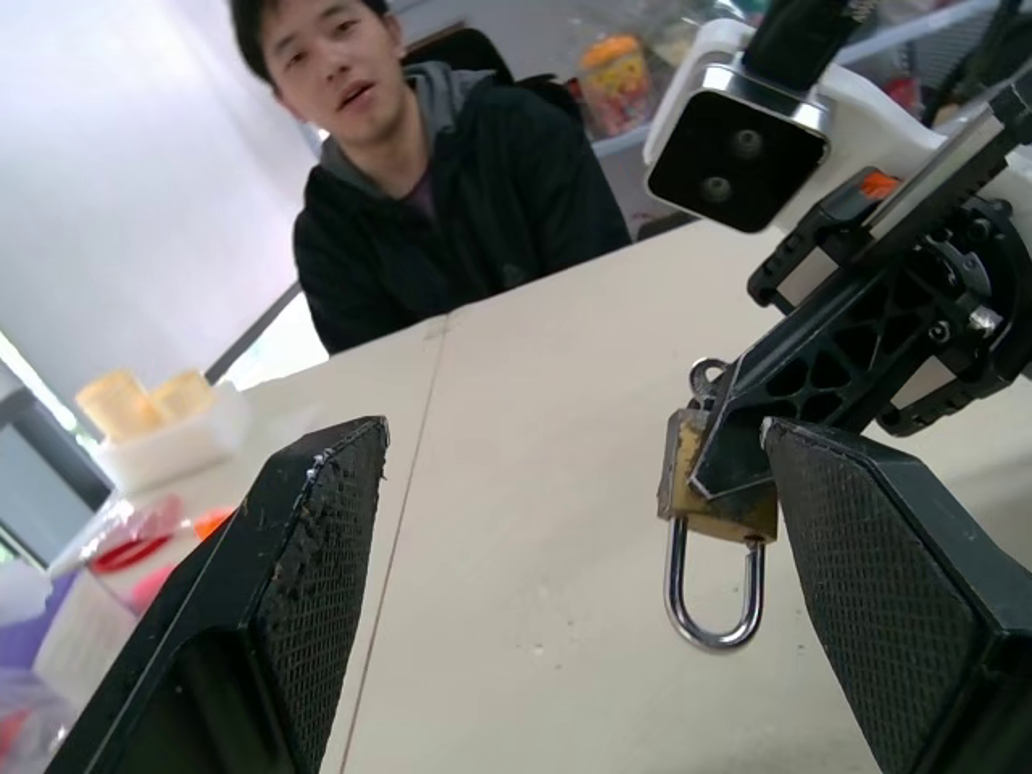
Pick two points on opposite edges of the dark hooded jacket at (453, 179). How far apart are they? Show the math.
Real size ≈ 43.6 cm
Endpoints: (295, 239), (582, 132)
Apparent size = √((582 - 295)² + (239 - 132)²) = 306 px
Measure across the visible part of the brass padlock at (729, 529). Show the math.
Real size ≈ 1.9 cm
Endpoints: (669, 529), (776, 529)
Apparent size = 776 - 669 = 107 px
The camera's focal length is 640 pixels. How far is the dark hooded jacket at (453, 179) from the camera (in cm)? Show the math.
Distance from the camera = focal length × real size / apparent size = 640 × 43.6 / 306 = 91.2 cm
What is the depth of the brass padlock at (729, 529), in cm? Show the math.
Distance from the camera = focal length × real size / apparent size = 640 × 1.9 / 107 = 11.4 cm
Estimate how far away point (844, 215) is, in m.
0.141
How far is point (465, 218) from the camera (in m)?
0.866
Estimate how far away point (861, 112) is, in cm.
15.6
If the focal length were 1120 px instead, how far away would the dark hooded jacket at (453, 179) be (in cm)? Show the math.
Distance from the camera = focal length × real size / apparent size = 1120 × 43.6 / 306 = 159.6 cm
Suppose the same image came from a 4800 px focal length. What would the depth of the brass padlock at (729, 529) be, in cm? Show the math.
Distance from the camera = focal length × real size / apparent size = 4800 × 1.9 / 107 = 85.2 cm
